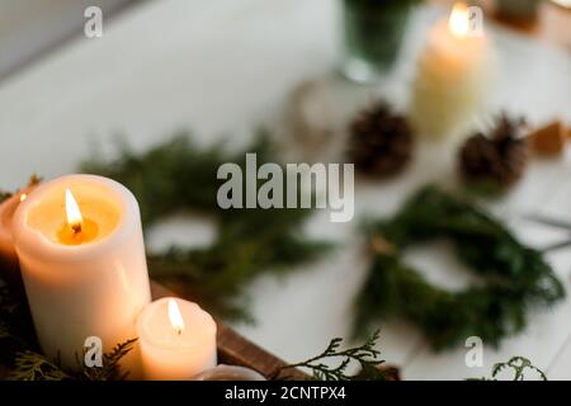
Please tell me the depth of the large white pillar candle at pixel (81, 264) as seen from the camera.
83 centimetres
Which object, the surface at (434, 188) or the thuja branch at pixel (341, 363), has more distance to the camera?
the surface at (434, 188)
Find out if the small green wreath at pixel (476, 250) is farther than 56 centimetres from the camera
yes
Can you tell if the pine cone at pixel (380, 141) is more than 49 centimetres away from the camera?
yes
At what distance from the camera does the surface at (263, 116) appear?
130 centimetres
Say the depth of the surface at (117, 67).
134 centimetres
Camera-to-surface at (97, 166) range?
121 centimetres
